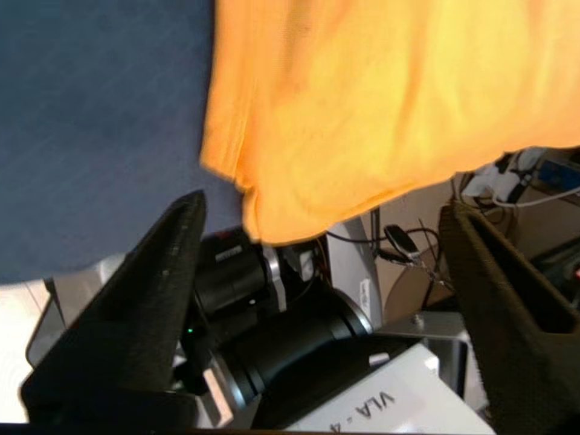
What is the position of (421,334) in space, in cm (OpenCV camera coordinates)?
(12.8, 11.5, 37.7)

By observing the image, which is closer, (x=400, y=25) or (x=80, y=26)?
(x=80, y=26)

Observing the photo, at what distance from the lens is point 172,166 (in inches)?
5.66

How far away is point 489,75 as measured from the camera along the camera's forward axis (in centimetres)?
19.5

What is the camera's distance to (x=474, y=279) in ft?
0.300

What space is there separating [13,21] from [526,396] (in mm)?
138

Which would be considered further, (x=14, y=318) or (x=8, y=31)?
(x=14, y=318)

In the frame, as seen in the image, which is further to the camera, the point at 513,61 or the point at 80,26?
the point at 513,61

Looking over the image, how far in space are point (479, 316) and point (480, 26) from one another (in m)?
0.143

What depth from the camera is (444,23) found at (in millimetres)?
160

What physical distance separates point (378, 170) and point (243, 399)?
29.0 centimetres

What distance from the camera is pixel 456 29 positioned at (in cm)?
16.5

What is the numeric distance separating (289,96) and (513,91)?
0.147 m

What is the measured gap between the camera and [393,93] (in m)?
0.166

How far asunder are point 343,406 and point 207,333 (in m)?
0.396

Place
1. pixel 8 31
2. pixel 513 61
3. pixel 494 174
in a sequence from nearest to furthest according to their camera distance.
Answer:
pixel 8 31
pixel 513 61
pixel 494 174

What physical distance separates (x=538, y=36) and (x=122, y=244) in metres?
0.226

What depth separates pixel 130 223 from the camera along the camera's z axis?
15.5 centimetres

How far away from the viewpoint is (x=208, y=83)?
0.428ft

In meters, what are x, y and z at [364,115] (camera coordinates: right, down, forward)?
(0.031, -0.043, 0.165)

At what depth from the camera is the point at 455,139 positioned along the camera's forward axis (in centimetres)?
21.7

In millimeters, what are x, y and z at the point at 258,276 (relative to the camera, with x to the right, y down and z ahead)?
(-56, 102, 670)

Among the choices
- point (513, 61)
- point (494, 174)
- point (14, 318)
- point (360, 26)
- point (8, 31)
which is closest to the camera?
point (8, 31)
